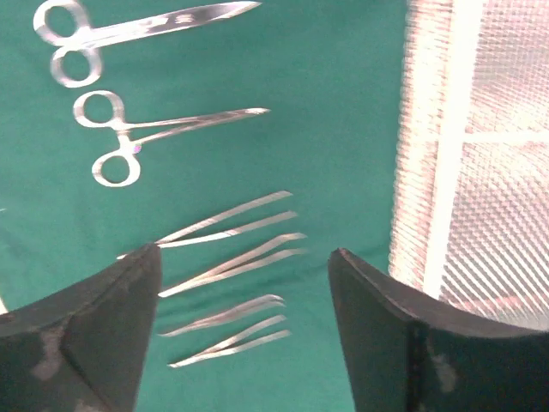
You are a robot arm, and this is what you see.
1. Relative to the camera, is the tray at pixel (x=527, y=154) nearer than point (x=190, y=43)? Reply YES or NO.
NO
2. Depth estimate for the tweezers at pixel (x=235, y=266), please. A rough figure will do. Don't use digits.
eleven inches
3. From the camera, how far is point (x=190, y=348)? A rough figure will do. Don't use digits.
twelve inches
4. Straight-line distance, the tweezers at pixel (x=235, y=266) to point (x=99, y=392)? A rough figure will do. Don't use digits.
eight inches
